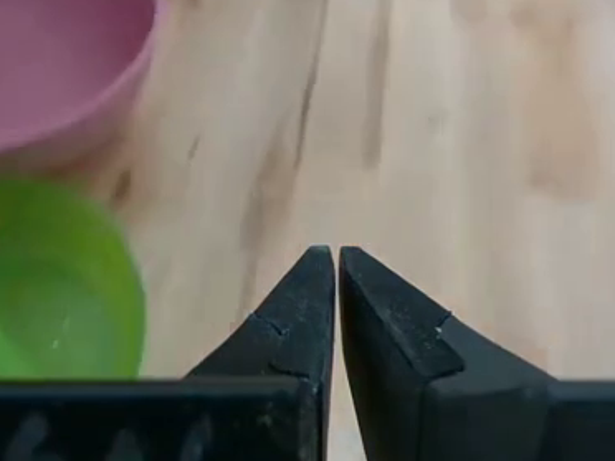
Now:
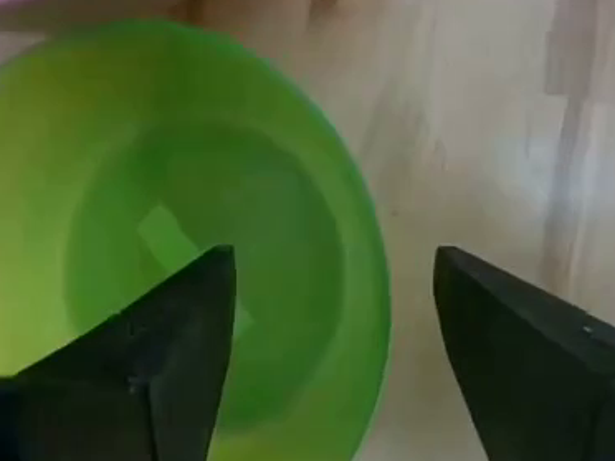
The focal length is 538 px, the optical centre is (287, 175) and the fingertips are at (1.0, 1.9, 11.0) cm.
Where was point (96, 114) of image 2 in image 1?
out of view
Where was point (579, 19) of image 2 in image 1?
[255, 217]
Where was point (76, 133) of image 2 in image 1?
out of view
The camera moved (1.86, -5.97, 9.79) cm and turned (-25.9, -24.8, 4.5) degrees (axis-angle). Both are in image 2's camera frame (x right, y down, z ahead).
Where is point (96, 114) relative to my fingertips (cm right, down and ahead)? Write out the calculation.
Same point in image 1: out of view, so can't triangulate
Depth by eye ≈ 15.5 cm
Right of the camera = (x - centre x) × depth / focal length = (96 - 287) × 15.5 / 538 = -5.5 cm
Down from the camera = (y - centre y) × depth / focal length = (114 - 175) × 15.5 / 538 = -1.8 cm
Offset = (right, down, depth) - fingertips = (-5.5, -1.8, 15.5) - (1.0, 1.9, 11.0) = (-6.5, -3.7, 4.5) cm
Is that point where the fingertips would close? no
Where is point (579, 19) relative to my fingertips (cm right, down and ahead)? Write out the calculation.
Same point in image 1: (255, 217)
Lens distortion: small
Without the rotation = (255, 217) rotated by (25.9, 24.8, -4.5) degrees = (502, -55)
Parallax in x = 502 - 579 = -77 px
Pixels from centre = 502 - 287 = 215 px
Depth = (focal length × move right - pixels from centre × move ahead) / parallax = (538 × 1.86 - 215 × 9.79) / (-77) = (1000.68 - 2104.85) / (-77) = -1104.17 / (-77) = 14.3 cm
Right of the camera = (x - centre x) × depth / focal length = (579 - 287) × 14.3 / 538 = 7.8 cm
Down from the camera = (y - centre y) × depth / focal length = (19 - 175) × 14.3 / 538 = -4.1 cm
Offset = (right, down, depth) - fingertips = (7.8, -4.1, 14.3) - (1.0, 1.9, 11.0) = (6.8, -6.0, 3.3) cm
Is that point where the fingertips would close? no
